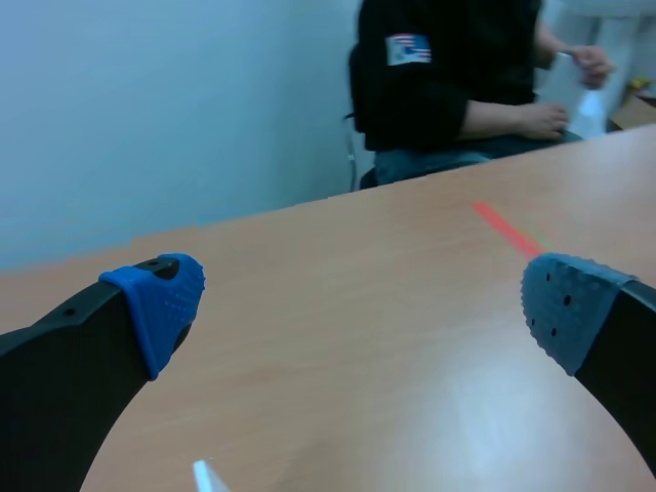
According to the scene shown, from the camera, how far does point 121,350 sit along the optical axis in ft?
0.28

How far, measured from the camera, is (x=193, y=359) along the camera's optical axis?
14.24 inches

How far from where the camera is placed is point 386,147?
2.806ft

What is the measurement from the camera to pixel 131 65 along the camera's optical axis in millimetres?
735

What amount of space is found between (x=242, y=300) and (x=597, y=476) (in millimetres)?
319

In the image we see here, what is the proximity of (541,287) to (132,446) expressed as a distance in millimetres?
321

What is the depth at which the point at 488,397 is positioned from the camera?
0.992ft

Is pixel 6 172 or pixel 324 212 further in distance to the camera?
pixel 6 172

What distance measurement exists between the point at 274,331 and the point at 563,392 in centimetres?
24.2

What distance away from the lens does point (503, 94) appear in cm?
81.9

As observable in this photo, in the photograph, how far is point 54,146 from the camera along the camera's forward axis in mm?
728

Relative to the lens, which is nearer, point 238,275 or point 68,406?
point 68,406

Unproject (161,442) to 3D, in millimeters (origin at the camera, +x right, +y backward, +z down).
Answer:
(-129, -304, 143)

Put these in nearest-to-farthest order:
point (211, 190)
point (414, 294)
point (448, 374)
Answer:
point (448, 374)
point (414, 294)
point (211, 190)

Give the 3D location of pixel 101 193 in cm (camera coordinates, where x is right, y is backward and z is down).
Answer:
(-46.4, -81.0, -12.4)

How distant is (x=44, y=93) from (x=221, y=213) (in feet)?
1.36

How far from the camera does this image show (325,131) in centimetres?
102.2

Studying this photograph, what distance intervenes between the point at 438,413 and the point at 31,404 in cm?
28.2

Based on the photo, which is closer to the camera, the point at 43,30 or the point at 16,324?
the point at 16,324

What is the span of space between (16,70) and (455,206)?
729mm

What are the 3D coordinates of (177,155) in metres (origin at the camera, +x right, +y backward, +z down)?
(-0.328, -0.860, -0.212)

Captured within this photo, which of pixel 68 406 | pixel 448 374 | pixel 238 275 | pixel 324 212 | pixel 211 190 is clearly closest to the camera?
pixel 68 406

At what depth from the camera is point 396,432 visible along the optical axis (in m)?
0.29
